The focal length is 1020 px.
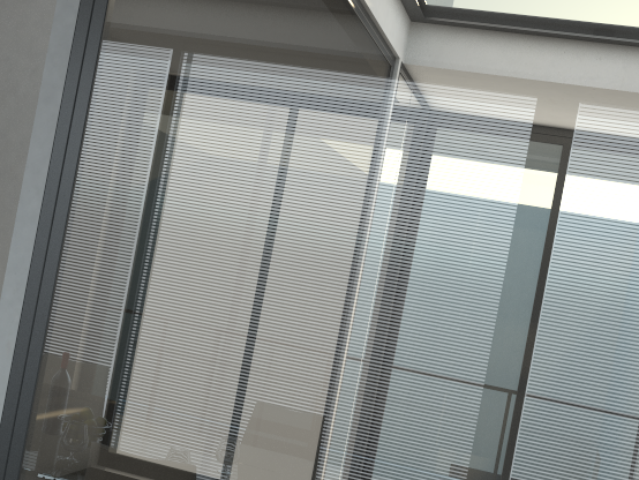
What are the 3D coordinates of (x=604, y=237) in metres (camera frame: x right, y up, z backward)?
(0.48, 0.00, -1.74)

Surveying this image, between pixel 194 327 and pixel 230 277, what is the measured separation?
0.12m

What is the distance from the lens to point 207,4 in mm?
1933

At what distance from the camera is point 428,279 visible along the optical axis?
5.90 ft

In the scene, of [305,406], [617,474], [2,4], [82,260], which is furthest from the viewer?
[2,4]

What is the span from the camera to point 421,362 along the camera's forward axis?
1.79 meters

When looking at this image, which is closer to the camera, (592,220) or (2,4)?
(592,220)

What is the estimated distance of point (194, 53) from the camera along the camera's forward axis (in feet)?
6.34

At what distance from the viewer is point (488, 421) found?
5.77 feet

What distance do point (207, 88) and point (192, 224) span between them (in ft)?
0.84

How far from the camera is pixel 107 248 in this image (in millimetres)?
1941

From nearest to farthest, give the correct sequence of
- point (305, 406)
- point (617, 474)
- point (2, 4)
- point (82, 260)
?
point (617, 474) < point (305, 406) < point (82, 260) < point (2, 4)

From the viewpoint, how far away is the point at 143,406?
190 centimetres

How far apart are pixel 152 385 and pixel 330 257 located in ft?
1.36

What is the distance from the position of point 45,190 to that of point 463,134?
0.81 m

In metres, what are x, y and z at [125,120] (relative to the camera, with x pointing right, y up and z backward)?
(-0.37, 0.23, -1.95)

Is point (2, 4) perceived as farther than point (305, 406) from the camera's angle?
Yes

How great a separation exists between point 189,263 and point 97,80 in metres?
0.41

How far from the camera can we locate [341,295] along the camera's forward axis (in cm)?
183

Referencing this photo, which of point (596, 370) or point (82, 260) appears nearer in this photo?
point (596, 370)

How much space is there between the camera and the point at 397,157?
1.83 m

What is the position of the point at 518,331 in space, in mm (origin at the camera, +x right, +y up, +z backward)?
(338, -156, -1758)

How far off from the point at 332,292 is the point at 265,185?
23 centimetres
